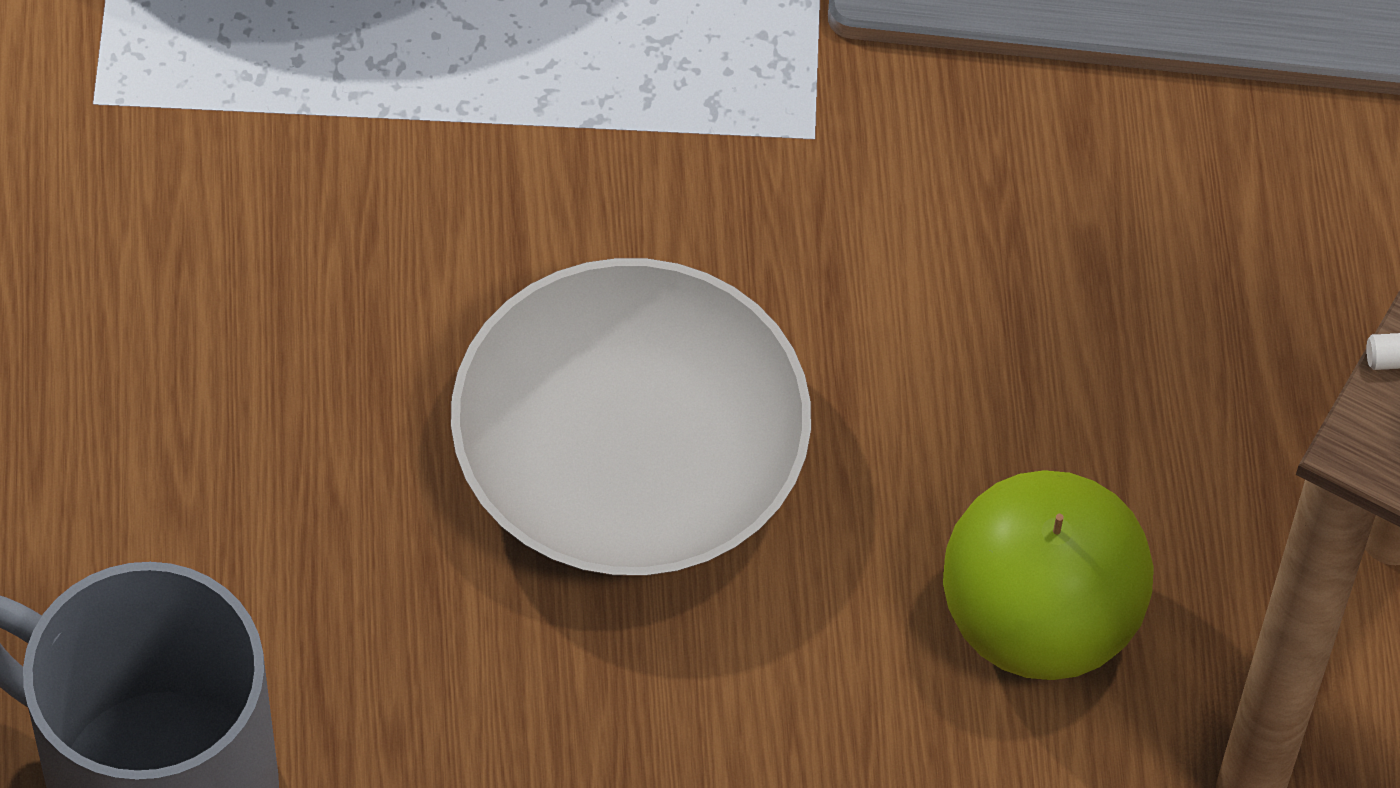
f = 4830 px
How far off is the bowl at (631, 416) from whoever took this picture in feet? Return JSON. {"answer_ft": 5.5}
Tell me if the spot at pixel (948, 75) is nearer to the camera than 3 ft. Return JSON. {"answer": false}
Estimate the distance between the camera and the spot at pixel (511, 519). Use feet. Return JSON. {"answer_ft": 5.3}
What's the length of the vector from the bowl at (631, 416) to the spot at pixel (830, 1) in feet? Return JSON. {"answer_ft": 0.6}
